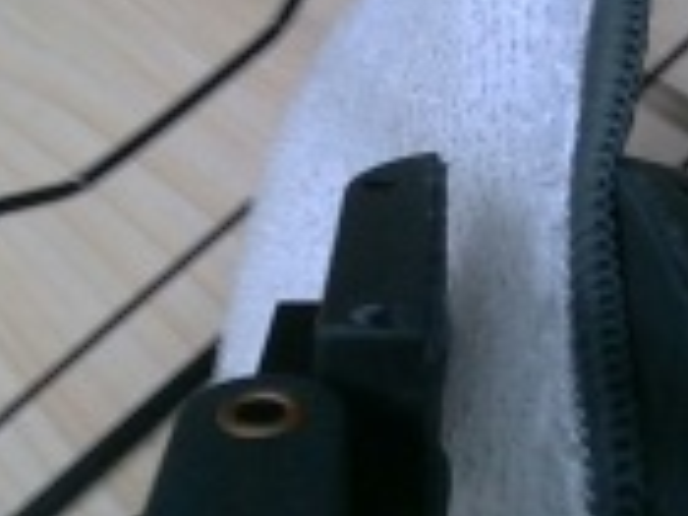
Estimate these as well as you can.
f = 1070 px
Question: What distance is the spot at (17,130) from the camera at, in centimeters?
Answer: About 26.8 cm.

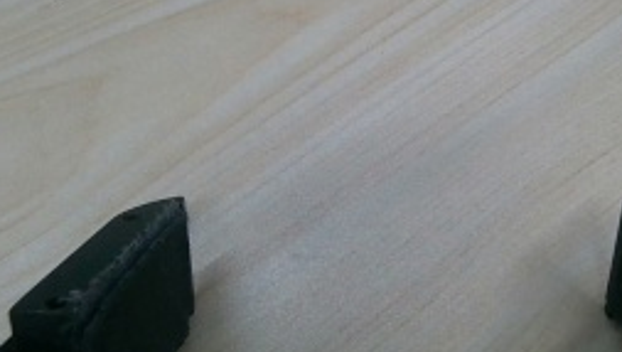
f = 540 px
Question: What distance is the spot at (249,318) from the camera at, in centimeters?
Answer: About 10.7 cm.

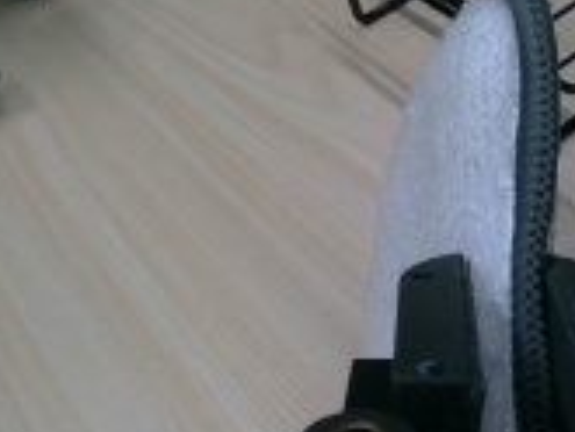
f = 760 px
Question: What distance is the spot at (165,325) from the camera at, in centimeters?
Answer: About 24.8 cm.

